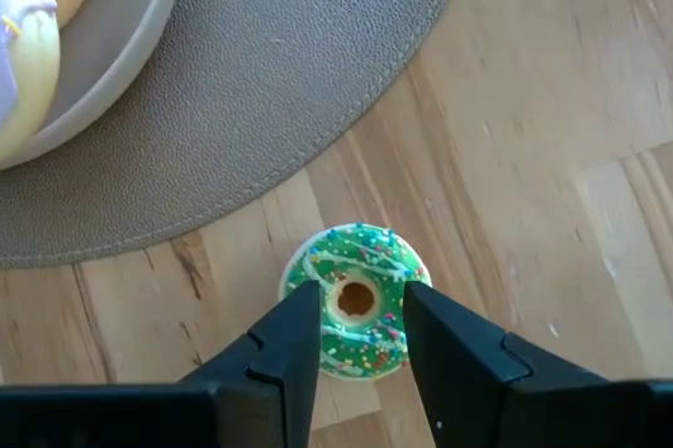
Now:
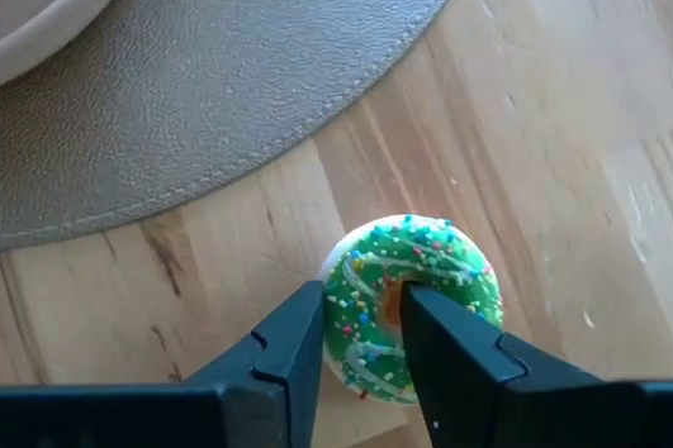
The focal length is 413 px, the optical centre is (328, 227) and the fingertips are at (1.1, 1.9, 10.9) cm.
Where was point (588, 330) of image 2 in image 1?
[553, 339]
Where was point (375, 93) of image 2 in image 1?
[359, 126]
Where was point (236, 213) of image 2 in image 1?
[242, 232]
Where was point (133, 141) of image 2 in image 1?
[164, 176]
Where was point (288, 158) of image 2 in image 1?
[284, 187]
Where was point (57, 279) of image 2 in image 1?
[113, 285]
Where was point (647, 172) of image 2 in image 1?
[623, 189]
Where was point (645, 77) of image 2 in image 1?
[629, 96]
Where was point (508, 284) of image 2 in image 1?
[476, 294]
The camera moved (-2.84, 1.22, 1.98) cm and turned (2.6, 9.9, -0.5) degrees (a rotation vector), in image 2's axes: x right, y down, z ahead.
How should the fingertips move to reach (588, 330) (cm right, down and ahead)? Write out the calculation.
Match in image 1: (553, 339)
Lens distortion: small
Corrected for the turn = (553, 339) rotated by (-2.6, -9.9, 0.5) degrees = (469, 352)
Disparity in x = 469 - 588 = -119 px
Pixels from centre = 469 - 328 = 141 px
Depth = (focal length * move right - pixels from centre * move ahead) / disparity = (413 * (-2.84) - 141 * 1.98) / (-119) = (-1172.92 - 279.18) / (-119) = -1452.1 / (-119) = 12.2 cm
Right of the camera = (x - centre x) * depth / focal length = (588 - 328) * 12.2 / 413 = 7.7 cm
Down from the camera = (y - centre y) * depth / focal length = (330 - 227) * 12.2 / 413 = 3.0 cm
From the fingertips = (right, down, depth) - fingertips = (7.7, 3.0, 12.2) - (1.1, 1.9, 10.9) = (6.6, 1.1, 1.3) cm
Between the fingers? no
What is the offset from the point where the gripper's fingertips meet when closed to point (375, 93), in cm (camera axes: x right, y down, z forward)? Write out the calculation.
Match in image 1: (359, 126)
Lens distortion: small
Corrected for the turn = (359, 126) rotated by (-2.6, -9.9, 0.5) degrees = (288, 145)
Disparity in x = 288 - 375 = -87 px
Pixels from centre = 288 - 328 = -40 px
Depth = (focal length * move right - pixels from centre * move ahead) / disparity = (413 * (-2.84) - (-40) * 1.98) / (-87) = (-1172.92 - (-79.2)) / (-87) = -1093.72 / (-87) = 12.6 cm
Right of the camera = (x - centre x) * depth / focal length = (375 - 328) * 12.6 / 413 = 1.4 cm
Down from the camera = (y - centre y) * depth / focal length = (93 - 227) * 12.6 / 413 = -4.1 cm
From the fingertips = (right, down, depth) - fingertips = (1.4, -4.1, 12.6) - (1.1, 1.9, 10.9) = (0.3, -6.0, 1.7) cm
Between the fingers? no
